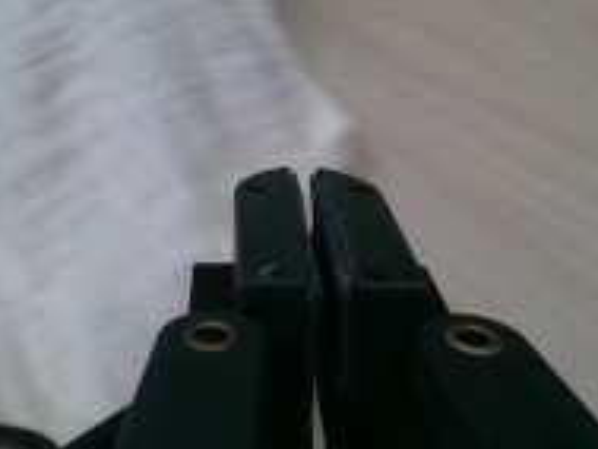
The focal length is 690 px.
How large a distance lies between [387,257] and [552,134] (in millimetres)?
161

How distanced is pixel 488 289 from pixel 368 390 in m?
0.123

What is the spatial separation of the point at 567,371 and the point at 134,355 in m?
0.108

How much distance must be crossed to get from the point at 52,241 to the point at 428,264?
105 millimetres

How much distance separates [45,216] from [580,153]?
16.2cm

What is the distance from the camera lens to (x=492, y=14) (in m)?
0.255

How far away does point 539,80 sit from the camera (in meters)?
0.236

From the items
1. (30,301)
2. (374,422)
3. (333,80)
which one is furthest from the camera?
(333,80)

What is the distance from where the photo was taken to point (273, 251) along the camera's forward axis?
0.271 feet

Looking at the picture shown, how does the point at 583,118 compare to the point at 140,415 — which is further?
the point at 583,118

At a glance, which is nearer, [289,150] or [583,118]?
[289,150]

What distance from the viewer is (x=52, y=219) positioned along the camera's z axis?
19.1cm

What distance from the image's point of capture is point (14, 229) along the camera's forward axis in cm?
19.3

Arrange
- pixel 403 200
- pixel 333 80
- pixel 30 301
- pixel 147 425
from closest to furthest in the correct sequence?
pixel 147 425 → pixel 30 301 → pixel 403 200 → pixel 333 80

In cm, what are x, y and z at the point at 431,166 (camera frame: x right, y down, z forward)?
(4.0, -1.8, 21.5)

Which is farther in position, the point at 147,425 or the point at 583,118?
the point at 583,118

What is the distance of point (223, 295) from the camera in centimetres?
8.4

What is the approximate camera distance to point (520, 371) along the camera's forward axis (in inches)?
2.64

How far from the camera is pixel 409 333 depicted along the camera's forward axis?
0.252ft

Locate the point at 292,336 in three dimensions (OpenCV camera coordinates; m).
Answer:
(-0.001, 0.012, 0.077)

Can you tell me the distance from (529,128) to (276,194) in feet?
0.492

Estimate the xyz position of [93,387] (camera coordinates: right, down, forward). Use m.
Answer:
(-0.052, 0.041, 0.172)

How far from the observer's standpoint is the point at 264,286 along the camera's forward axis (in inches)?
3.00
